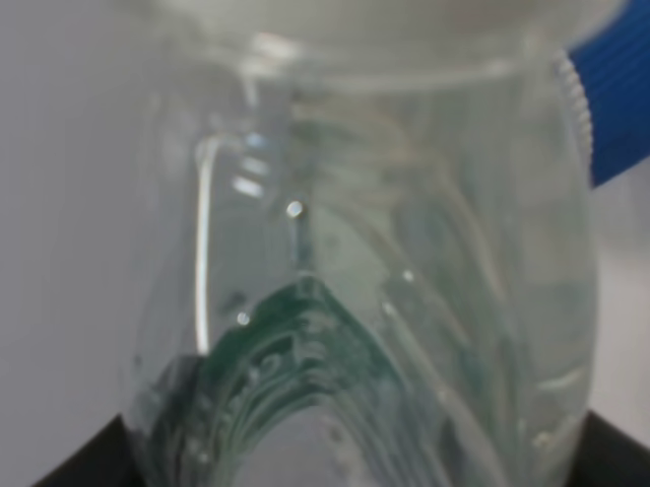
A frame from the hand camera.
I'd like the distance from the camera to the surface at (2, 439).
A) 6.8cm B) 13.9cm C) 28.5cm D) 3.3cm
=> C
